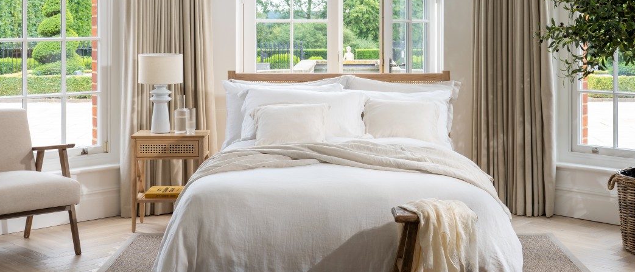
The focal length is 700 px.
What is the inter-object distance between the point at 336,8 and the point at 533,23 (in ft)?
5.12

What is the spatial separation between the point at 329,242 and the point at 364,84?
2251 millimetres

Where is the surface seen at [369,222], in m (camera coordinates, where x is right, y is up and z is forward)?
(0.23, -0.38, 3.04)

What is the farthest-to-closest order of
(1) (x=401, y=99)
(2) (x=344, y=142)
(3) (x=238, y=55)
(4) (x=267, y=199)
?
(3) (x=238, y=55), (1) (x=401, y=99), (2) (x=344, y=142), (4) (x=267, y=199)

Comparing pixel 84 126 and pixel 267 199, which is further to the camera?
pixel 84 126

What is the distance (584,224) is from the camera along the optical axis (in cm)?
509

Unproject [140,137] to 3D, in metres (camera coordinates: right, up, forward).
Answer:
(-1.23, -0.01, 4.94)

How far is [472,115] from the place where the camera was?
5.66m

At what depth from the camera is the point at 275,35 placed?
580 cm

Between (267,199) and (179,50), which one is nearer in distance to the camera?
(267,199)

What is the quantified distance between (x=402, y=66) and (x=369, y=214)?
2806 millimetres

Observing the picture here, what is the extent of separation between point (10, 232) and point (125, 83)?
133 centimetres

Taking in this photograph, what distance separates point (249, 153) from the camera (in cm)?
373

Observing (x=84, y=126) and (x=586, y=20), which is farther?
(x=84, y=126)

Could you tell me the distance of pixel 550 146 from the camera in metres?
5.31

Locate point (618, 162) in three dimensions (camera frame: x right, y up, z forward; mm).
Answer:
(2232, -198, 5122)

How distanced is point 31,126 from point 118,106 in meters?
0.64

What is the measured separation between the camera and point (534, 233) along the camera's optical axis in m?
4.69

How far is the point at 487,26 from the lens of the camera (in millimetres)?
5451

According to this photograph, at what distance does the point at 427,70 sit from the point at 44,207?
321 cm

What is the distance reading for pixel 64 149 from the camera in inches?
183

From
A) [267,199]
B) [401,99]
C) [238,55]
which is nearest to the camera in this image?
[267,199]

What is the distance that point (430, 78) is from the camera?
536 cm
